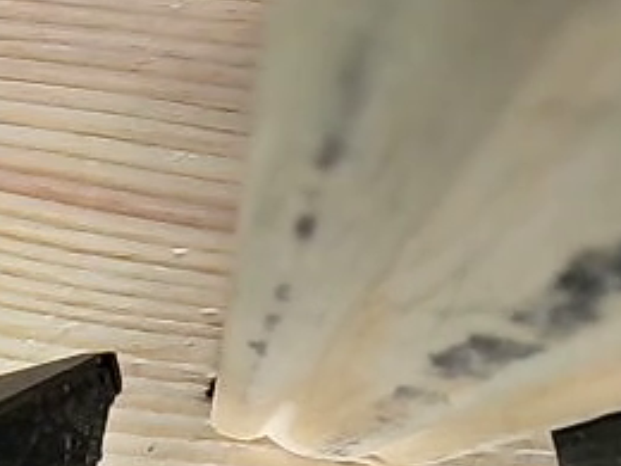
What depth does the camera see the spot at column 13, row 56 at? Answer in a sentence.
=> The range from the camera to the spot at column 13, row 56 is 16.5 centimeters.
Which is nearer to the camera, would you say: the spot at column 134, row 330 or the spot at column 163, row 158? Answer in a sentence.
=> Of the spot at column 134, row 330 and the spot at column 163, row 158, the shallower in depth is the spot at column 134, row 330.
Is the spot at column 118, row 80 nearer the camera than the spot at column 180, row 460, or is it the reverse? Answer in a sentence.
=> Between the spot at column 118, row 80 and the spot at column 180, row 460, the lens is nearest to the spot at column 180, row 460.
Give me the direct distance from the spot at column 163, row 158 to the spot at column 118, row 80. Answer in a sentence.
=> The distance from the spot at column 163, row 158 to the spot at column 118, row 80 is 2.6 centimeters.
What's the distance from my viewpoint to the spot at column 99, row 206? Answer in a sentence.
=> From where the picture was taken, the spot at column 99, row 206 is about 13.9 centimeters away.
